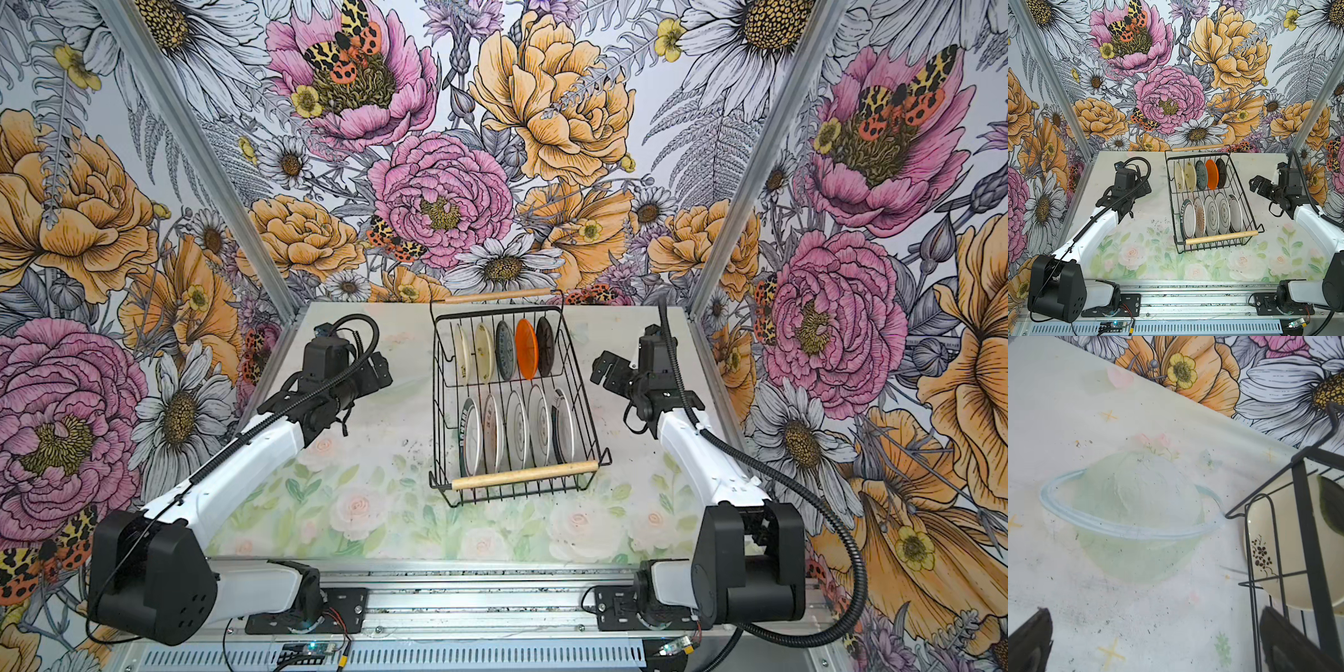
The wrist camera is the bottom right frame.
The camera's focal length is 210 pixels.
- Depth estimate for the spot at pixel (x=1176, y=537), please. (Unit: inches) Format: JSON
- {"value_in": 12.3}
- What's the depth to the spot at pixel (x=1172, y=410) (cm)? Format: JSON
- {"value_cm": 40.9}
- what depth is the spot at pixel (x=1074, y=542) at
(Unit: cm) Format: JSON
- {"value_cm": 26.0}
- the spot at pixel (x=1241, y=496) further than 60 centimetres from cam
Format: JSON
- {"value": false}
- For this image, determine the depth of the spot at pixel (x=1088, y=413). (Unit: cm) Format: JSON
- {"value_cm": 34.0}
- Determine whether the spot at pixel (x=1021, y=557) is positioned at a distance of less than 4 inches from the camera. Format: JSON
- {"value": false}
